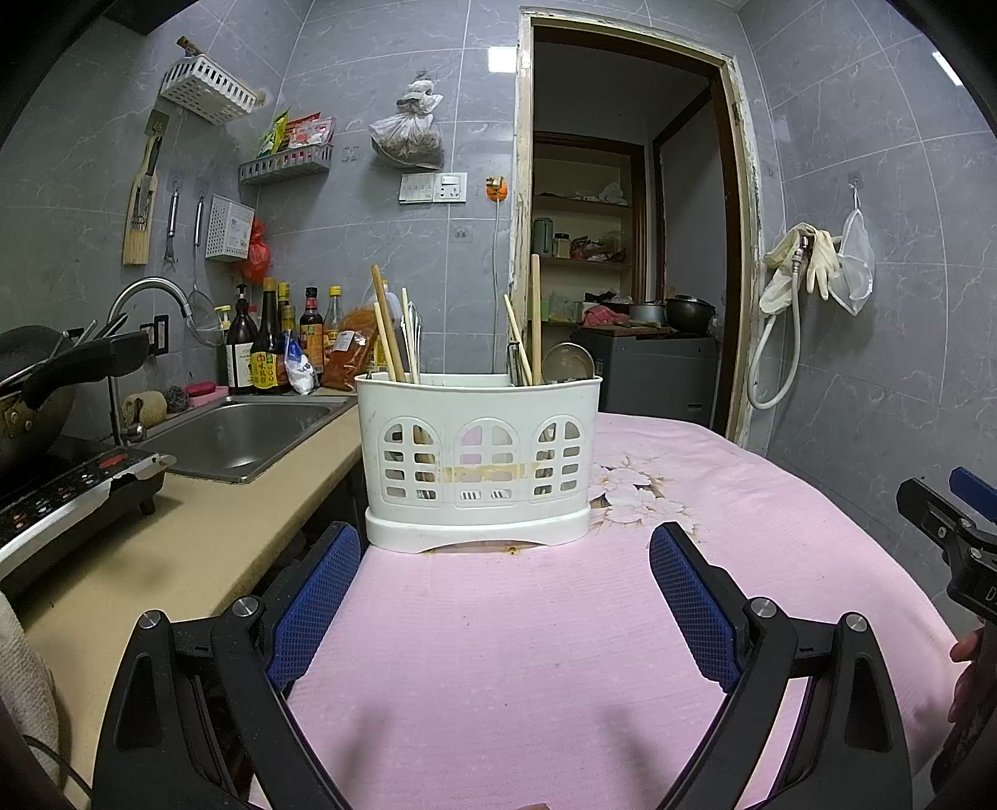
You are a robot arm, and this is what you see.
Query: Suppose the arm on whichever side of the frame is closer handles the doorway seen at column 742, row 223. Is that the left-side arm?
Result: No
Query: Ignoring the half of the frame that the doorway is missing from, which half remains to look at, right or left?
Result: Right
